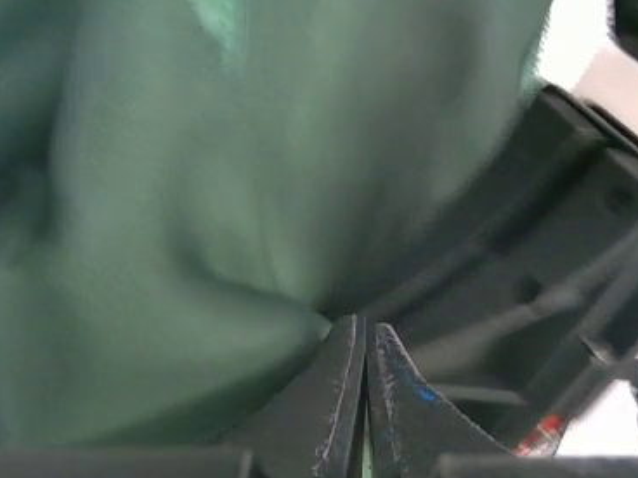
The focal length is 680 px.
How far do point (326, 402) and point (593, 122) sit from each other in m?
0.124

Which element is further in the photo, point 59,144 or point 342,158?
point 342,158

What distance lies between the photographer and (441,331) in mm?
175

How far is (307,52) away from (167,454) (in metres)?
0.145

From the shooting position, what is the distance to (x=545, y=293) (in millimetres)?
168

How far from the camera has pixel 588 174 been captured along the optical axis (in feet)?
0.554

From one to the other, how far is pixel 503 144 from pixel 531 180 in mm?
15

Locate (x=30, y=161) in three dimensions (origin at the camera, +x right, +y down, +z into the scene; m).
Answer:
(-0.047, -0.013, 0.115)

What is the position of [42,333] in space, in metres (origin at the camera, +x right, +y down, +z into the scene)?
(-0.044, 0.015, 0.113)

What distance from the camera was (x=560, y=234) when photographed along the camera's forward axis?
169 millimetres

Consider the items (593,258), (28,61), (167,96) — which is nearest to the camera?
(28,61)

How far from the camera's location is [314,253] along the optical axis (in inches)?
7.64

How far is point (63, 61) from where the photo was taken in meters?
0.113

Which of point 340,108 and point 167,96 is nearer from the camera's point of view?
point 167,96

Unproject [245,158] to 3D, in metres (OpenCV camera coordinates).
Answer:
(-0.017, -0.019, 0.160)

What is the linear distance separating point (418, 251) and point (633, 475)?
16.0cm

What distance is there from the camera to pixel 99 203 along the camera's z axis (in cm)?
11.6

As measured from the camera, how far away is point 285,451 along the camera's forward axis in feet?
0.255

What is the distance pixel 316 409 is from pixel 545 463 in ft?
0.205

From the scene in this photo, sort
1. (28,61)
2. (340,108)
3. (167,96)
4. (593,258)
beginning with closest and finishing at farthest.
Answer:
1. (28,61)
2. (167,96)
3. (593,258)
4. (340,108)

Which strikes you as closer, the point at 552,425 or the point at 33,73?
the point at 33,73

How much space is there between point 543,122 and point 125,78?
0.112 metres

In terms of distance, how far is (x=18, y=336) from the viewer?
0.111 metres
